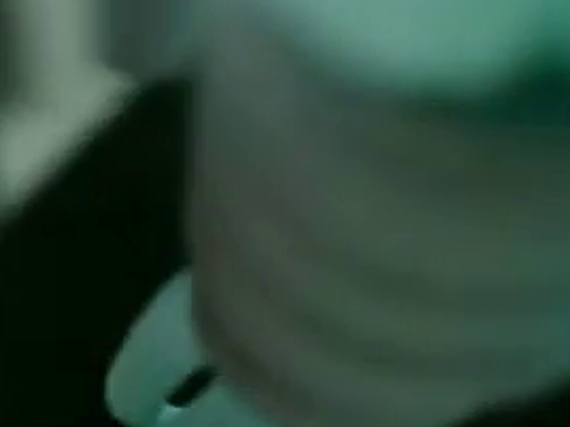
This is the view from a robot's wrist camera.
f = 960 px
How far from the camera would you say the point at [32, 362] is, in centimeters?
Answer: That's 19.2 centimeters.
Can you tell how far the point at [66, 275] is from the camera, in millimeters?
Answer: About 195 millimeters.
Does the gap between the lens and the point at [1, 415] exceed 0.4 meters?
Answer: nope
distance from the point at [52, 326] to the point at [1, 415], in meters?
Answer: About 0.021 meters, straight-line.
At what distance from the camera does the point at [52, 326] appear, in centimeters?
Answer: 19.3 centimeters from the camera.
